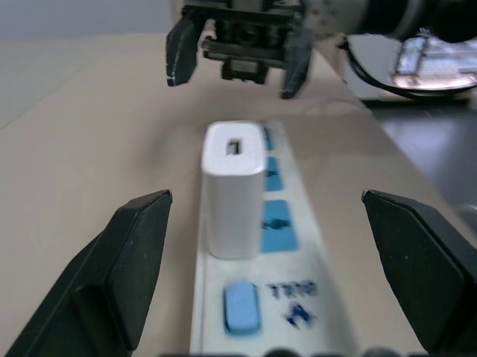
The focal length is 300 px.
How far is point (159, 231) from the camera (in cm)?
9.0
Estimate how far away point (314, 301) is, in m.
0.12
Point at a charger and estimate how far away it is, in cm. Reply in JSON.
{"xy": [233, 190], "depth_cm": 11.5}
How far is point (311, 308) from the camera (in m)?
0.12
